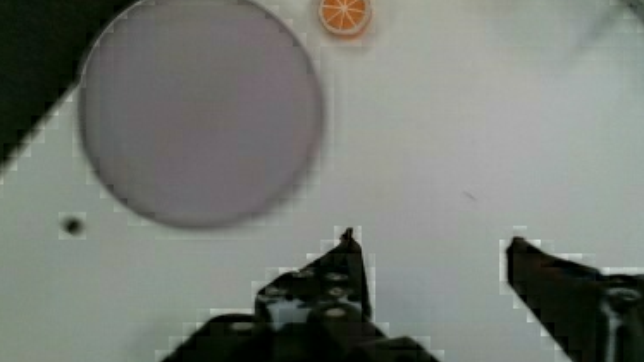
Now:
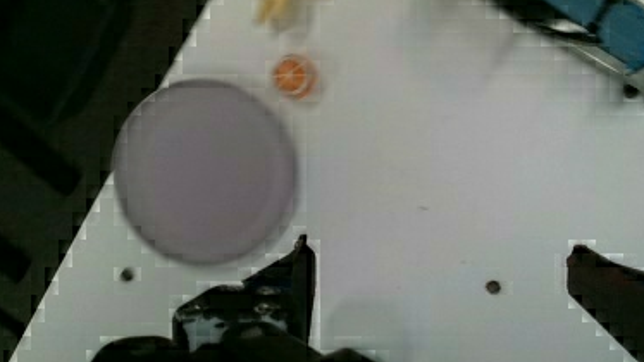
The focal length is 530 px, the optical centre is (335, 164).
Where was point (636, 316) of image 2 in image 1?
on the gripper
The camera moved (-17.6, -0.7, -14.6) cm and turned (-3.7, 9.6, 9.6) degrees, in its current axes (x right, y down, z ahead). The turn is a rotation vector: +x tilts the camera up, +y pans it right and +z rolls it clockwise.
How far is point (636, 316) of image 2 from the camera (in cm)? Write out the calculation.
Match in image 1: it moves with the camera, so can't triangulate
Depth ≈ 13.8 cm
